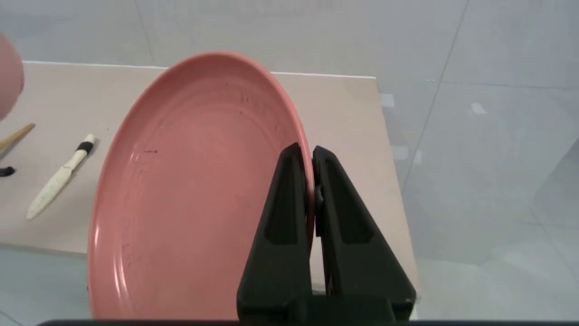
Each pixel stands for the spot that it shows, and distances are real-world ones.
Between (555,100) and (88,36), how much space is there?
4.003ft

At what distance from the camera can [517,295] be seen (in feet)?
3.407

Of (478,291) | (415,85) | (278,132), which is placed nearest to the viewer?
(278,132)

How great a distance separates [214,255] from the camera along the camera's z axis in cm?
14.8

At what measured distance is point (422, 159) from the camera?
2.785 ft

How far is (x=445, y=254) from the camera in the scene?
113.4cm

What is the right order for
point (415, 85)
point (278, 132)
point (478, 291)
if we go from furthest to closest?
1. point (478, 291)
2. point (415, 85)
3. point (278, 132)

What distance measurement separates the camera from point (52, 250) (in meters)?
0.374

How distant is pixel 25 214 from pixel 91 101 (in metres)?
0.355

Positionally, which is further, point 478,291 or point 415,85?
point 478,291

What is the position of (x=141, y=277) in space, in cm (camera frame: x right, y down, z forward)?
(-8.2, 6.5, 16.5)

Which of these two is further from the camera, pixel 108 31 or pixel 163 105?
pixel 108 31

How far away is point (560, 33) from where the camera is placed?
585 mm

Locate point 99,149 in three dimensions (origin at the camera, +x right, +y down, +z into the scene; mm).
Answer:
(-340, -23, 532)

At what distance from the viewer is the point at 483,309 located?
101.7cm

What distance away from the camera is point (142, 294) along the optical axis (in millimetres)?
161

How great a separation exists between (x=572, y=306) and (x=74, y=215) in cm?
146.6

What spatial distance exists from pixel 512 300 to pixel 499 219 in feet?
1.071

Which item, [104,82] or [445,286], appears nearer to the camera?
[104,82]

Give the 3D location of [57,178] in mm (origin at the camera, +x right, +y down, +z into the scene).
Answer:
(-364, 26, 464)

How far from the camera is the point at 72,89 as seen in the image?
0.757 m

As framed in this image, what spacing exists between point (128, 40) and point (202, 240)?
0.865 meters

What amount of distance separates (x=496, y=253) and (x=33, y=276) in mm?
1434
